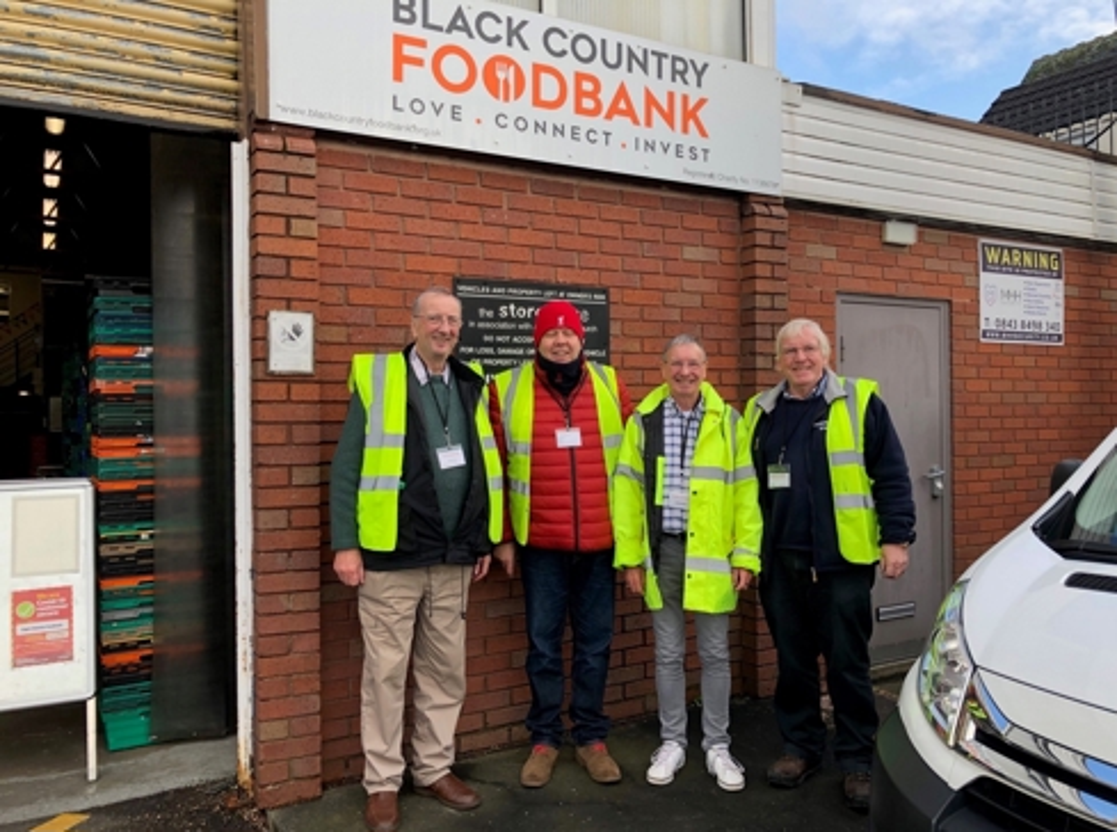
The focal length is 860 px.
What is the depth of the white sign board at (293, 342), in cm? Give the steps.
Edge pixels: (291, 311), (291, 374)
Real span ≈ 25.8 cm
Span in the image = 374 - 311 = 63 px
Depth = focal length × real span / span in the image = 860 × 25.8 / 63 = 352.2 cm
